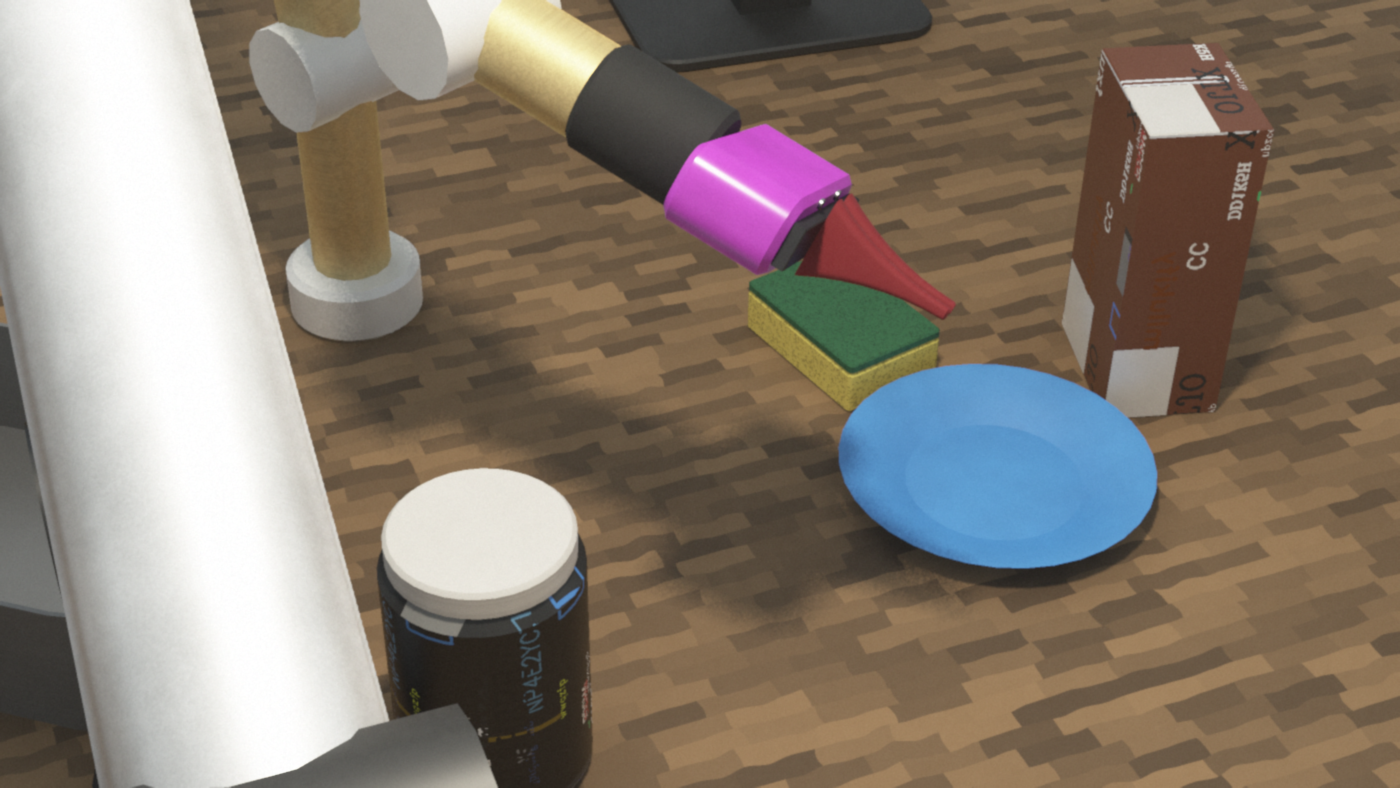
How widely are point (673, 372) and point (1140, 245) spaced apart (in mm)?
275

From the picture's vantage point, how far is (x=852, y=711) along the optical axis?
98.5cm

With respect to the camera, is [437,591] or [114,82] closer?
[114,82]

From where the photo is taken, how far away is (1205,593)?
3.450 feet

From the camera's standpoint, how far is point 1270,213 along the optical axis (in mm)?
1330

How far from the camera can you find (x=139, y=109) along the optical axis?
0.479 metres

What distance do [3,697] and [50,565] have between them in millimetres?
100

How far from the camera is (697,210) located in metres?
0.827

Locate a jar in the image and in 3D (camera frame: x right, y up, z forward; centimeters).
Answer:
(492, 619), at (-8.6, -9.3, 85.4)

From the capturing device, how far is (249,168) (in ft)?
4.462

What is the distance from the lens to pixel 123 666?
0.411 metres

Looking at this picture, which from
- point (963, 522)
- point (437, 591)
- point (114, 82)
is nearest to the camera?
point (114, 82)

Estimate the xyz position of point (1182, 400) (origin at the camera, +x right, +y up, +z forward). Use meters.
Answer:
(0.270, -0.004, 1.159)

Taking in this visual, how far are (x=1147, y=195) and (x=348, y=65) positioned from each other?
0.428 m

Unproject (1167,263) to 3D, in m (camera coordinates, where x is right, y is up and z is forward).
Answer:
(0.248, 0.069, 1.098)

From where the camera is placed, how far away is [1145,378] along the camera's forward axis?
45.11 inches

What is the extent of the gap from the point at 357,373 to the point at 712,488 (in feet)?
0.741

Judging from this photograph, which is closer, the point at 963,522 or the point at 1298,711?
the point at 1298,711

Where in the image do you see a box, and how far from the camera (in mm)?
(1164, 226), 1083 mm
